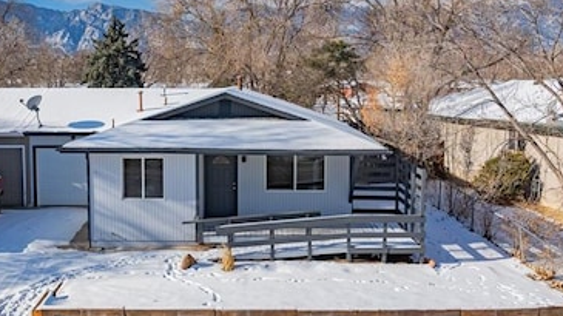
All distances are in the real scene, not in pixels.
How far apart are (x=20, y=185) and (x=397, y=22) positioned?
954 inches

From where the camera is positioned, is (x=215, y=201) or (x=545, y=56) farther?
(x=215, y=201)

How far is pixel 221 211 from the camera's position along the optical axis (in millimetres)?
14367

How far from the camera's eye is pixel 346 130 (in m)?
15.9

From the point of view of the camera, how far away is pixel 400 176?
17.8 meters

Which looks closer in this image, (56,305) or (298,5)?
(56,305)

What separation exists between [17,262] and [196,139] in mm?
4859

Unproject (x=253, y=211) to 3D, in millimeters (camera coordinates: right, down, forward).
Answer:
(-716, 1343, 14400)

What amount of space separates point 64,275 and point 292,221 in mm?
4853

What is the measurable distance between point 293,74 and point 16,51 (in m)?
25.5

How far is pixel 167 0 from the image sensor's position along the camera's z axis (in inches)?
1457

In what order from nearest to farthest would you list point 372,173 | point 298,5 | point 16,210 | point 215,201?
point 215,201
point 16,210
point 372,173
point 298,5

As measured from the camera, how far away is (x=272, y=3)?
36.3 meters

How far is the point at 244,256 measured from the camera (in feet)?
41.1

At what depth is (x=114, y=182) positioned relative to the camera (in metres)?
13.4

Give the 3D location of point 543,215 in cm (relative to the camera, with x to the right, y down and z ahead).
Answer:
(779, 169, 1814)

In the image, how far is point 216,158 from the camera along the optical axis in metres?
14.1

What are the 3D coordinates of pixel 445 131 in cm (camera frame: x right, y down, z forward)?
(695, -115, 2543)

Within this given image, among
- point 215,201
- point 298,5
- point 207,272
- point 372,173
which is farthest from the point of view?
point 298,5

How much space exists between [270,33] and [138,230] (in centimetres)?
2433

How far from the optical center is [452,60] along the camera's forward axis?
57.0 ft

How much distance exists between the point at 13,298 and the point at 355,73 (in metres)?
23.7

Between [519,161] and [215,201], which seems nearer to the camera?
[215,201]
